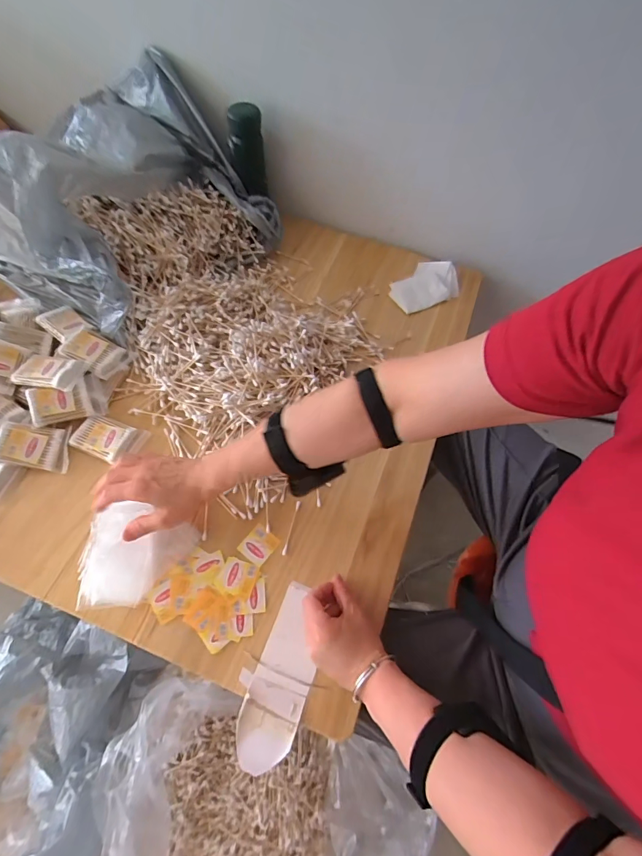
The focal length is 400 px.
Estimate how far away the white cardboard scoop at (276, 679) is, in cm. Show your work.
Opposite edges: (307, 586), (246, 772)
Physical span ≈ 21.3 cm
Span in the image = √((307 - 246)² + (772 - 586)²) = 196 px
Distance = focal length · physical span / span in the image = 400 · 21.3 / 196 = 43.5 cm
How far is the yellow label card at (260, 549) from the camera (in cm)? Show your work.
Opposite edges: (269, 531), (247, 560)
Physical span ≈ 4.5 cm
Span in the image = √((269 - 247)² + (560 - 531)²) = 36 px
Distance = focal length · physical span / span in the image = 400 · 4.5 / 36 = 50.0 cm
